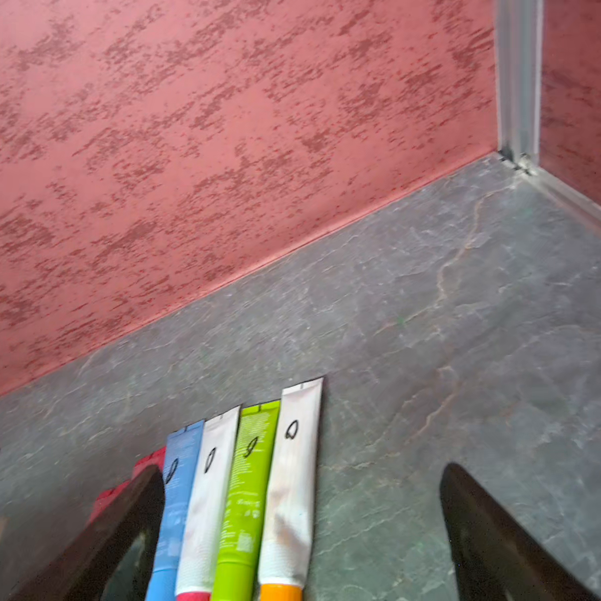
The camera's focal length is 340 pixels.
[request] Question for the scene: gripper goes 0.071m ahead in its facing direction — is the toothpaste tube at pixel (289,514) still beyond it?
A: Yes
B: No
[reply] A
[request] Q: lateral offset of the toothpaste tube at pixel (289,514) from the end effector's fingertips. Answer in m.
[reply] Left: 0.011m
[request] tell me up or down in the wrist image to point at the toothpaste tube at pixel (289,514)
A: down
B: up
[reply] A
